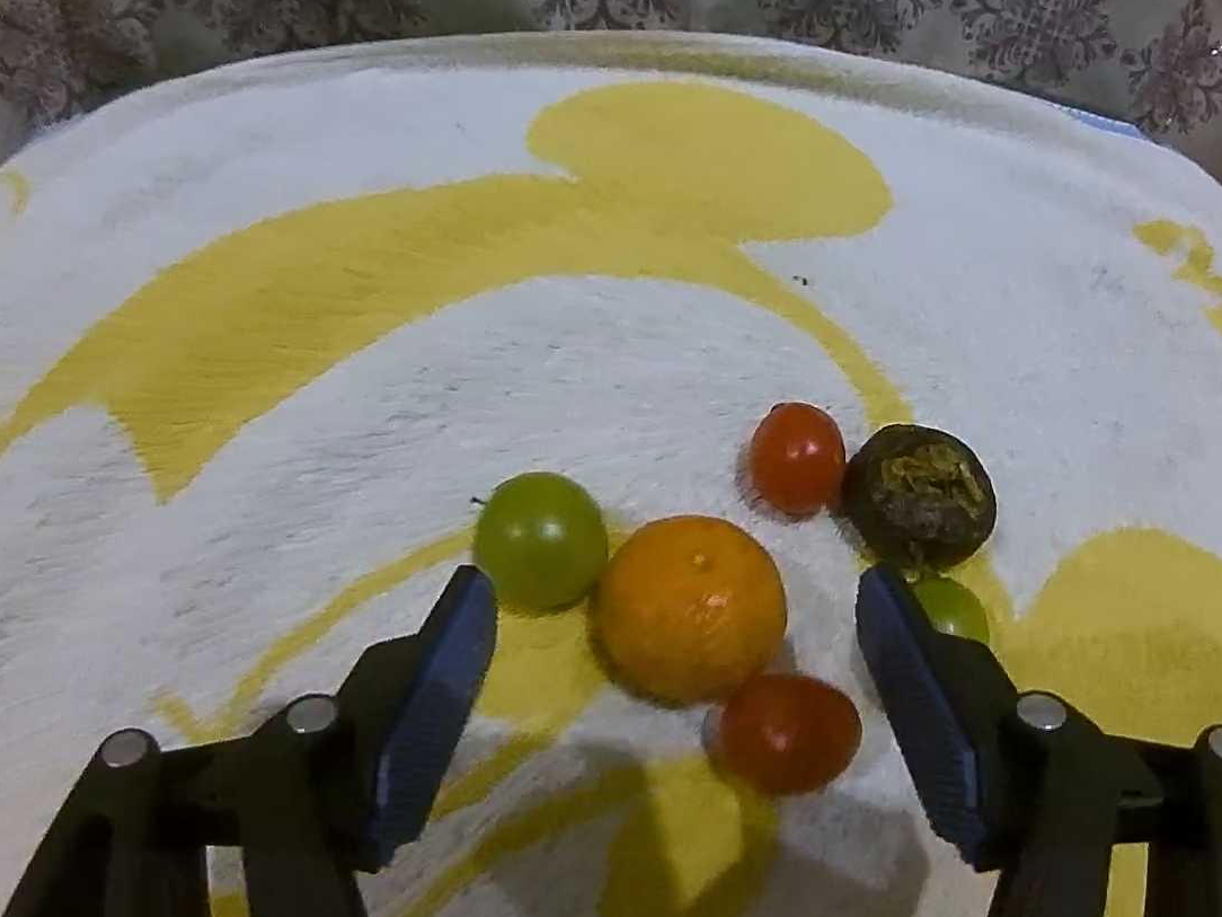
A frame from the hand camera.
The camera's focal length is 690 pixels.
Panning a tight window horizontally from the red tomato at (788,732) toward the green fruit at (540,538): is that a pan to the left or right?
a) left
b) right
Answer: a)
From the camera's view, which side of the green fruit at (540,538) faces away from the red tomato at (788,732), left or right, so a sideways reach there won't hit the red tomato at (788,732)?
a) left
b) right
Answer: a)
